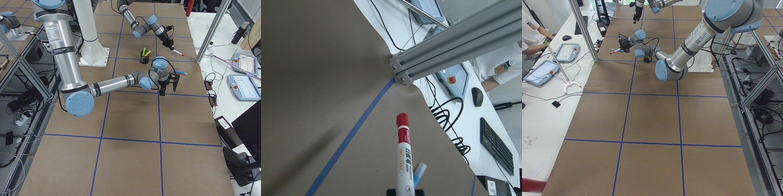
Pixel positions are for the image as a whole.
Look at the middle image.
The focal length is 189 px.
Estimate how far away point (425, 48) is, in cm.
34.9
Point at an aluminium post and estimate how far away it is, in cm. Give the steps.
Position in the image: (456, 45)
Edge pixels: (453, 25), (466, 60)
Size in the image = √((466 − 453)² + (60 − 25)²) = 37 px
True size ≈ 6.4 cm
Depth = focal length × true size ÷ size in the image = 189 × 6.4 ÷ 37 = 32.7 cm
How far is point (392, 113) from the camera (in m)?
0.38
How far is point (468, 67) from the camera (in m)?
1.06
